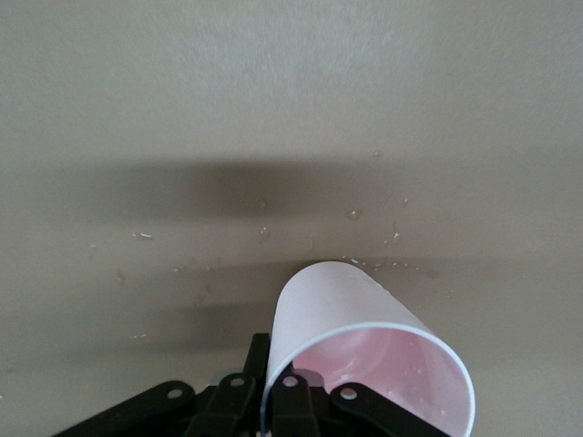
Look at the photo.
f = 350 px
Q1. Which sits in front relative to the camera, pixel 332,130 or pixel 192,367?
A1. Pixel 332,130 sits closer.

Q2. Where in the image can you see the cup?
A2. 364,365

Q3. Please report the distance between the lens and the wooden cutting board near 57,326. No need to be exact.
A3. I can't tell, because I don't see any wooden cutting board.

